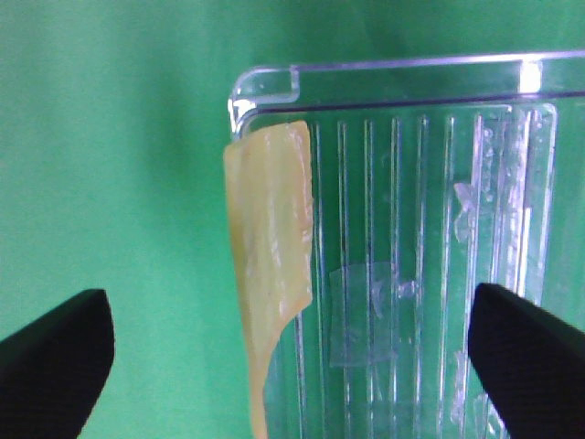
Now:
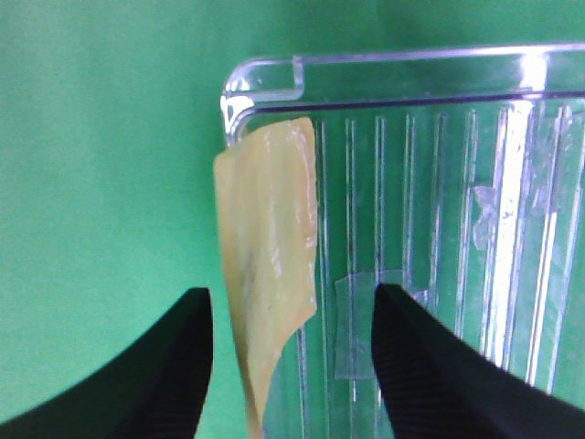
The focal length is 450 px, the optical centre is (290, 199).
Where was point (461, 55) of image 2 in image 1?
[441, 63]
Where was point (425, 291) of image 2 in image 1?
[412, 282]
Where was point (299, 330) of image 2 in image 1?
[296, 318]
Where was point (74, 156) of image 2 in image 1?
[88, 156]
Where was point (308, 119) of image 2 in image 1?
[304, 122]
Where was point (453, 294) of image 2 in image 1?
[438, 285]
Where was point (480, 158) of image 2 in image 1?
[459, 158]
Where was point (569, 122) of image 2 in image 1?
[538, 124]
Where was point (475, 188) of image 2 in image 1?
[455, 186]
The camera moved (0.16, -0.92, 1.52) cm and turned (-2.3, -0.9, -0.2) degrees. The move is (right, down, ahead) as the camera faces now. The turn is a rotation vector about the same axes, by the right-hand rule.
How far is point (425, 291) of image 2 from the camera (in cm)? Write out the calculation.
Same point in image 1: (412, 282)
Lens distortion: small
With the camera's turn undone = (412, 282) rotated by (2.3, 0.9, 0.2) degrees = (419, 264)
Disparity in y = 264 - 291 = -27 px
Pixels from centre = 264 - 199 = 65 px
Depth = (focal length * move down - pixels from centre * move ahead) / disparity = (450 * (-0.92) - 65 * 1.52) / (-27) = (-414 - 98.8) / (-27) = -512.8 / (-27) = 19.0 cm
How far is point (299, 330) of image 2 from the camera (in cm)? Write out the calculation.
Same point in image 1: (296, 318)
Lens distortion: small
With the camera's turn undone = (296, 318) rotated by (2.3, 0.9, 0.2) degrees = (303, 299)
Disparity in y = 299 - 330 = -31 px
Pixels from centre = 299 - 199 = 100 px
Depth = (focal length * move down - pixels from centre * move ahead) / disparity = (450 * (-0.92) - 100 * 1.52) / (-31) = (-414 - 152) / (-31) = -566 / (-31) = 18.3 cm
